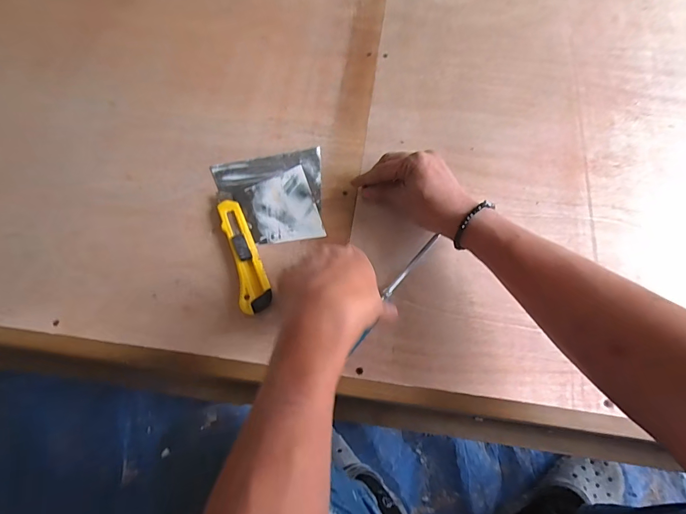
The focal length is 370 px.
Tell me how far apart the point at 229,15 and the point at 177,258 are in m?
0.407

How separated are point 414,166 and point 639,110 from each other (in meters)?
0.385

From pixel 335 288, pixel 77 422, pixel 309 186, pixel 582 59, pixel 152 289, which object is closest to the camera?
pixel 335 288

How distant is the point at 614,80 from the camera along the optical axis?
55.2 cm

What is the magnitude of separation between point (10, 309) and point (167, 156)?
25.1 centimetres

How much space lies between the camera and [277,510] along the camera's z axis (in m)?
0.226

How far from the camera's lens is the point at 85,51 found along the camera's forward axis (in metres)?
0.544

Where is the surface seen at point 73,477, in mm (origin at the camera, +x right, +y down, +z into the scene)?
(-525, 430, 740)

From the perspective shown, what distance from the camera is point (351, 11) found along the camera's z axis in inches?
23.88

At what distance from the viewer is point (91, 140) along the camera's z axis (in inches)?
19.79

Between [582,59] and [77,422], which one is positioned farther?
[77,422]

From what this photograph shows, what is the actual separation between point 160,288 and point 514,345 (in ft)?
1.345

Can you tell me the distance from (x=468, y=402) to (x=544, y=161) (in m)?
0.338

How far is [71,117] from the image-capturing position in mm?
507

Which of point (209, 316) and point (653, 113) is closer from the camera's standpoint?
point (209, 316)

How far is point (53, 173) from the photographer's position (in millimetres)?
491

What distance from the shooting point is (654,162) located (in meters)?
0.497

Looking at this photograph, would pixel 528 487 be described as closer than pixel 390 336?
No

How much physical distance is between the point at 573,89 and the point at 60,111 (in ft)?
2.362

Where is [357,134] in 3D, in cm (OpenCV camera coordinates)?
(2.1, -17.2, 52.3)

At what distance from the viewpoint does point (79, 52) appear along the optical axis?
54.2cm

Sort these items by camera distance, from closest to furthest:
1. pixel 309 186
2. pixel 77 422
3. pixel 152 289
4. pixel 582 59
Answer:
pixel 152 289 < pixel 309 186 < pixel 582 59 < pixel 77 422

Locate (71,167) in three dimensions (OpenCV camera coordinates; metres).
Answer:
(-0.352, -0.116, 0.492)
